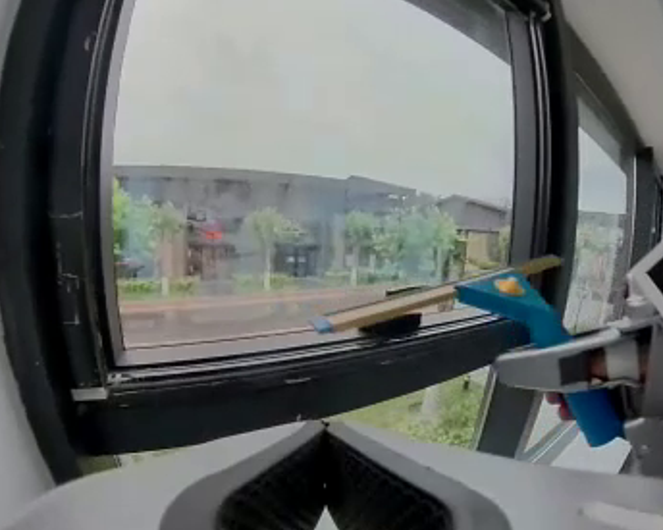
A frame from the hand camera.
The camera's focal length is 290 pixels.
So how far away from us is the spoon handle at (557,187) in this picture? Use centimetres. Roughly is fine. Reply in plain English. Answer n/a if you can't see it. n/a
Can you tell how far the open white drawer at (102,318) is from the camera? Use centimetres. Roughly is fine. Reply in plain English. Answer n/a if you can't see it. n/a
